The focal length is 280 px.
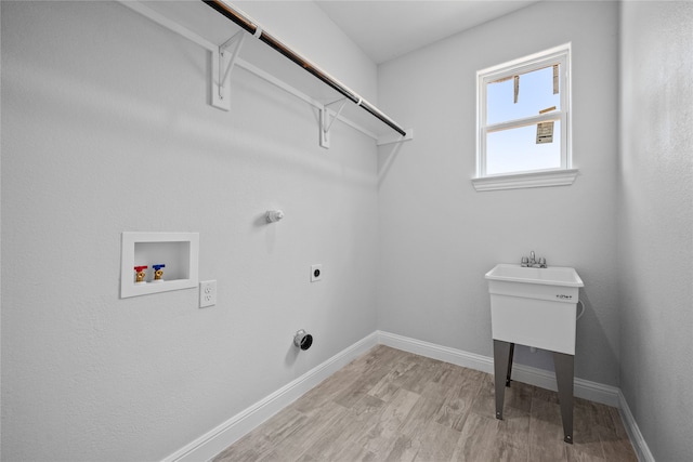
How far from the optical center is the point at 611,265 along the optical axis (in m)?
1.73

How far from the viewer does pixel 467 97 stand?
2215mm

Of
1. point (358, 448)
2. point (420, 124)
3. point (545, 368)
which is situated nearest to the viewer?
point (358, 448)

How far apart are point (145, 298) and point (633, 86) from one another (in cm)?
242

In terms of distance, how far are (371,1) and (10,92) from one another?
201 cm

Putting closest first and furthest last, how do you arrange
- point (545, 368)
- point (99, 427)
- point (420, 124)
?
point (99, 427)
point (545, 368)
point (420, 124)

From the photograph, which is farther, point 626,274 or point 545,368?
point 545,368

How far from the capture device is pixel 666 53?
1.02m

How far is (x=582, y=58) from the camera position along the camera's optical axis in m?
1.81

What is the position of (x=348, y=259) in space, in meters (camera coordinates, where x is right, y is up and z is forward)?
(0.01, -0.23, 2.28)

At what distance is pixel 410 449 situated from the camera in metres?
1.38

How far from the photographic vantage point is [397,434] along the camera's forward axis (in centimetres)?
148

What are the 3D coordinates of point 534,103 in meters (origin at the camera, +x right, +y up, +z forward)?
(1.36, 0.93, 2.06)

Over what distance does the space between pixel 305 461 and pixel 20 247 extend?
136 centimetres

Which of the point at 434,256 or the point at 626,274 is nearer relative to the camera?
the point at 626,274

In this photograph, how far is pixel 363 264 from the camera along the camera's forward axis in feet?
8.08

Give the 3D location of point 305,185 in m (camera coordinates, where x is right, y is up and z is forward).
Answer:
(-0.27, 0.30, 1.87)

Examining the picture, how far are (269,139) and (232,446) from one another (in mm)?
1604

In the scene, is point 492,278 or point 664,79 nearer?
point 664,79

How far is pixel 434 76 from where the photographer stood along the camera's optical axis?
237 cm

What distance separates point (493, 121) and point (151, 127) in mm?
2239

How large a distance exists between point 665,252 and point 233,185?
1809 millimetres

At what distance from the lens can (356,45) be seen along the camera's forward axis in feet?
7.91
